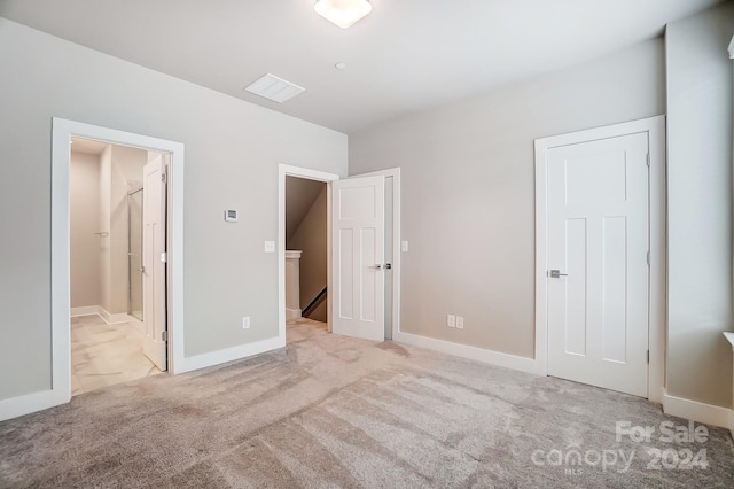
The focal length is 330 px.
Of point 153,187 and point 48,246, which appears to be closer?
point 48,246

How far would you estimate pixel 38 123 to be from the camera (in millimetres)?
2324

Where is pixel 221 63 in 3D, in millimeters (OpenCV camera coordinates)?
(-1205, -1501, 2734)

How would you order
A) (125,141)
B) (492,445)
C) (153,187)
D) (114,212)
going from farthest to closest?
1. (114,212)
2. (153,187)
3. (125,141)
4. (492,445)

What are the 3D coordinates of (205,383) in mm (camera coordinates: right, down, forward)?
(-1365, 1180, 2787)

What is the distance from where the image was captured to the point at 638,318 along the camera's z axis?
253 centimetres

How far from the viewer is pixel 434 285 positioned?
12.1ft

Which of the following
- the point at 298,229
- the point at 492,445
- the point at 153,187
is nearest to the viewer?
the point at 492,445

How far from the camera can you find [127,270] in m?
5.24

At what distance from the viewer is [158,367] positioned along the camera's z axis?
314 centimetres

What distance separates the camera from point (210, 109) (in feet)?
10.6

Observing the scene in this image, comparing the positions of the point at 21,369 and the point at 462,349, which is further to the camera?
the point at 462,349

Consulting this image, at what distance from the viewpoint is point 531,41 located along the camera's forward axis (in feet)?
7.97

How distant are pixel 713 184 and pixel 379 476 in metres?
2.74

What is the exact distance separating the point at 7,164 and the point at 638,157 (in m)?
4.51

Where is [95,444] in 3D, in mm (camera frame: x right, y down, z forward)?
(-1598, 1179, 1938)

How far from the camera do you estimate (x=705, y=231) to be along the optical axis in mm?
2170

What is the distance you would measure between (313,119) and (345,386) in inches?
119

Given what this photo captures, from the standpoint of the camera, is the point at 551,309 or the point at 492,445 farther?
the point at 551,309

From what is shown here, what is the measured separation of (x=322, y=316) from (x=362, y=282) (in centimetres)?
211

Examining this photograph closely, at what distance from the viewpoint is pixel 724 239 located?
6.94 ft

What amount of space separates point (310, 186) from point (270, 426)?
4249 mm

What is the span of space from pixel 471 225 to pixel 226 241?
252cm
